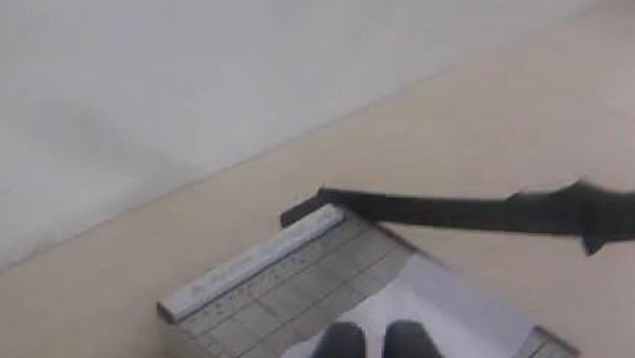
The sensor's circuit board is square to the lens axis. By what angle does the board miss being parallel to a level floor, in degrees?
54 degrees.

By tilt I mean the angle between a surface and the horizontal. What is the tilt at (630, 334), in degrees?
0 degrees.

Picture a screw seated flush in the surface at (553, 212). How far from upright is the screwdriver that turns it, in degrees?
85 degrees.

